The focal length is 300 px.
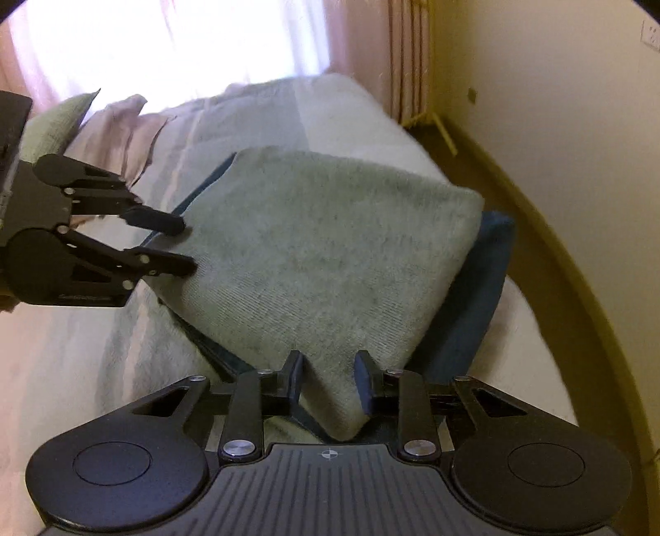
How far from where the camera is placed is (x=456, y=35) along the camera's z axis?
1173mm

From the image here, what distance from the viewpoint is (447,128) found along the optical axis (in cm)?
165.9

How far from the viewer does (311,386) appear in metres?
0.141

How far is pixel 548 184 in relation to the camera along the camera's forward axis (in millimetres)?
1003

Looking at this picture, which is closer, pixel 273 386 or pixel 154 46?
pixel 273 386

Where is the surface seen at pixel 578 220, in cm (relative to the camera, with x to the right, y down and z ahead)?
(99.7, -24.9, 87.9)

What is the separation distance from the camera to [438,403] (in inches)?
3.25

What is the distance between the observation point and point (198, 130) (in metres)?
0.758

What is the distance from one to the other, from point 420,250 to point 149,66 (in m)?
1.690

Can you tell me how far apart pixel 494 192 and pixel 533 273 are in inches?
19.29

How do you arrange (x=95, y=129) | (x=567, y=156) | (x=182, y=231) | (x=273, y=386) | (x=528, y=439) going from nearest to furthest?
(x=528, y=439) < (x=273, y=386) < (x=182, y=231) < (x=95, y=129) < (x=567, y=156)

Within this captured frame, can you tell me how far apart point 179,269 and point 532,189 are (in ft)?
4.770

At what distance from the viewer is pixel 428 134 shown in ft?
5.484

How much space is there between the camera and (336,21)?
1212 millimetres

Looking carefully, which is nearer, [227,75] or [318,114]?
[318,114]

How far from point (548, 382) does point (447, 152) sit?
1.609 metres

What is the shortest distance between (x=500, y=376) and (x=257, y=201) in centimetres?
28.0

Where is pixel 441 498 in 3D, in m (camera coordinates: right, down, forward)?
(0.021, 0.037, 0.042)

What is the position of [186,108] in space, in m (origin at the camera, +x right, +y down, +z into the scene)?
(-0.490, -0.632, 0.898)

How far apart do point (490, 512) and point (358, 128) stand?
0.710 metres

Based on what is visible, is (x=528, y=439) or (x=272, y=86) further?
(x=272, y=86)

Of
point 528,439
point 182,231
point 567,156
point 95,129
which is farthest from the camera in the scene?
point 567,156

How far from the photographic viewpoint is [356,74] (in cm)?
147.1
